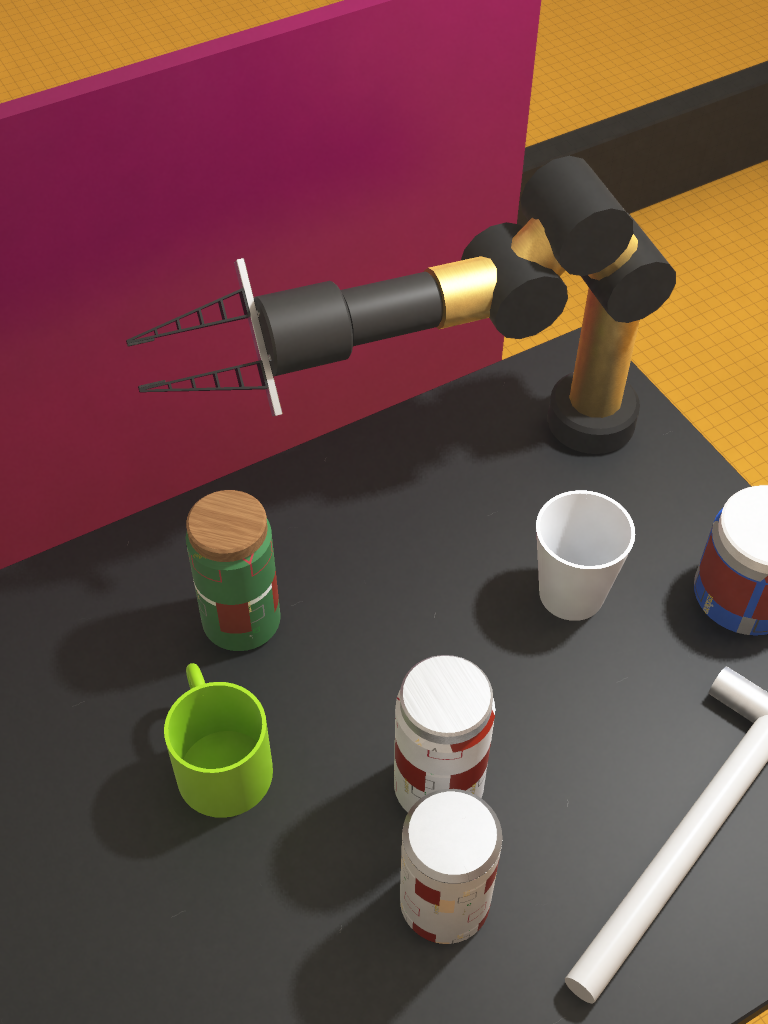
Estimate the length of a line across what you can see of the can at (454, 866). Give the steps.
Real size ≈ 6.3 cm
Edges: (401, 864), (496, 868)
Size in the image = √((496 − 401)² + (868 − 864)²) = 95 px
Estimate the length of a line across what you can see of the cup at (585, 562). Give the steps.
Real size ≈ 10.9 cm
Edges: (585, 491), (585, 618)
Size in the image = 618 − 491 = 127 px
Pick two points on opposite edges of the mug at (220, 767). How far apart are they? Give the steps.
Real size ≈ 10.2 cm
Edges: (208, 683), (227, 816)
Size in the image = √((227 − 208)² + (816 − 683)²) = 134 px
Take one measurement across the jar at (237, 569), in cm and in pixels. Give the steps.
Real size ≈ 6.3 cm
Edges: (192, 575), (274, 566)
Size in the image = √((274 − 192)² + (575 − 566)²) = 82 px
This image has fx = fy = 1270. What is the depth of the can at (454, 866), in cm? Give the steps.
Distance from the camera = focal length × real size / size in the image = 1270 × 6.3 / 95 = 84.2 cm
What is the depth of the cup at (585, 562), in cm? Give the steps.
Distance from the camera = focal length × real size / size in the image = 1270 × 10.9 / 127 = 109.0 cm
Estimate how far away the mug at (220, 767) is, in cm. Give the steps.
Distance from the camera = focal length × real size / size in the image = 1270 × 10.2 / 134 = 96.7 cm
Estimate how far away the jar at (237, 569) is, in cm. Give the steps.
Distance from the camera = focal length × real size / size in the image = 1270 × 6.3 / 82 = 97.6 cm
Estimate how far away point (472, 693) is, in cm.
87.5
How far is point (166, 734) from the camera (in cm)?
93.0
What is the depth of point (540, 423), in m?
1.220
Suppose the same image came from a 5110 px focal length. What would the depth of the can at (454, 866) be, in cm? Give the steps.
Distance from the camera = focal length × real size / size in the image = 5110 × 6.3 / 95 = 338.9 cm
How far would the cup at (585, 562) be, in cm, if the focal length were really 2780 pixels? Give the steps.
Distance from the camera = focal length × real size / size in the image = 2780 × 10.9 / 127 = 238.6 cm
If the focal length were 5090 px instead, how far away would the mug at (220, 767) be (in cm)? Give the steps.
Distance from the camera = focal length × real size / size in the image = 5090 × 10.2 / 134 = 387.4 cm
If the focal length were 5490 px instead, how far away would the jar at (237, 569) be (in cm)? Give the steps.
Distance from the camera = focal length × real size / size in the image = 5490 × 6.3 / 82 = 421.8 cm
